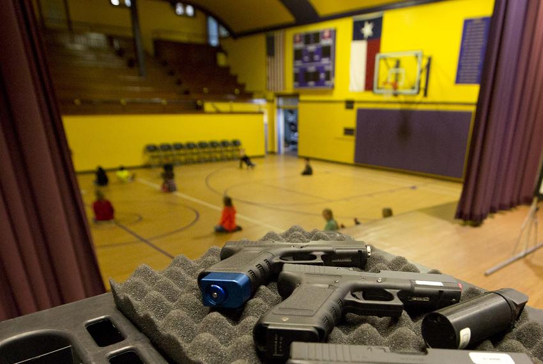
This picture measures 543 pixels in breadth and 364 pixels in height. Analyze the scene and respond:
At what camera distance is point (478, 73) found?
819 centimetres

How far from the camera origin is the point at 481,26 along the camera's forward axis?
26.0ft

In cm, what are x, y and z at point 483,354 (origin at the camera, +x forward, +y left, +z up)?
(77, -50, -41)

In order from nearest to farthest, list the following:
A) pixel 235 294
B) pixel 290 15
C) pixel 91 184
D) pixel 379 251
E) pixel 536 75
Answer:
1. pixel 235 294
2. pixel 379 251
3. pixel 536 75
4. pixel 91 184
5. pixel 290 15

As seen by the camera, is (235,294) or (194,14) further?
(194,14)

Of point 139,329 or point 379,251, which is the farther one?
point 379,251

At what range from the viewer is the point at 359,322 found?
1057 mm

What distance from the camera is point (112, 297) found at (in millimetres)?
1241

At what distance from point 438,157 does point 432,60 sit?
2663mm

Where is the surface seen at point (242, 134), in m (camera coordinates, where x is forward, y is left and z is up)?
(13.20, 1.18, 1.93)

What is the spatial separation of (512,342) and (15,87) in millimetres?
2350

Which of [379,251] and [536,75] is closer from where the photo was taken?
[379,251]

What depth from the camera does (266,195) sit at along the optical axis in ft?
24.8

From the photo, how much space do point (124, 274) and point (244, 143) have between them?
9.81 metres

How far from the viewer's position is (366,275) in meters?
1.11

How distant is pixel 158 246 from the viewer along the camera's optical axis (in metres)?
4.80

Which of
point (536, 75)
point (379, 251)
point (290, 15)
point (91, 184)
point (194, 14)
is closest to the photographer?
point (379, 251)

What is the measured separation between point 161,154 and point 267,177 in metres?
4.12

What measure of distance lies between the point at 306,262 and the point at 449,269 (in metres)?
3.12

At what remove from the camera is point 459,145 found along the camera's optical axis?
8.67 m

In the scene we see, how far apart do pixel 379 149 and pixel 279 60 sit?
568 centimetres

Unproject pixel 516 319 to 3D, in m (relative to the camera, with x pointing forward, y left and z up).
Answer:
(1.03, -0.78, -0.44)

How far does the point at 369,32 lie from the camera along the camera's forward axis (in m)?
10.3
